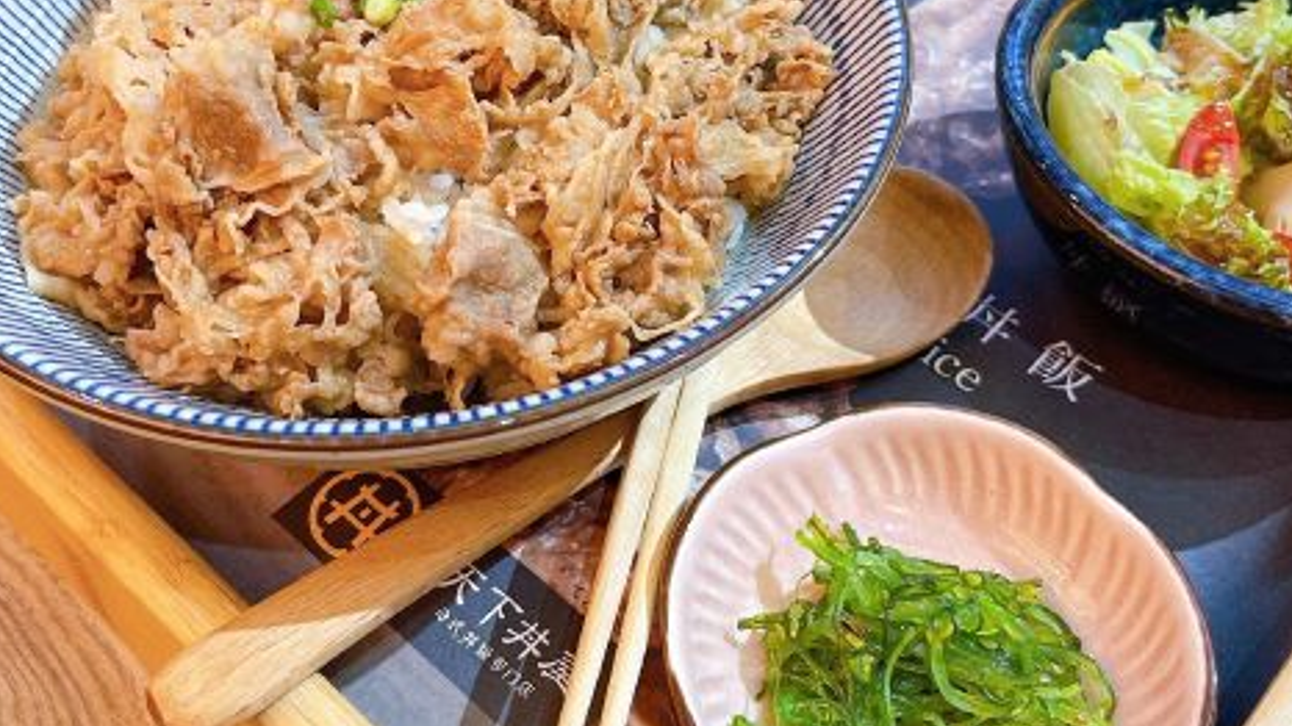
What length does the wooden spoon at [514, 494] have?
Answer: 20.1cm
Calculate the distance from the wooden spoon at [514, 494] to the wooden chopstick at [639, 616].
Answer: 3.8cm
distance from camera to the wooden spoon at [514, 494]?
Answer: 44.6cm
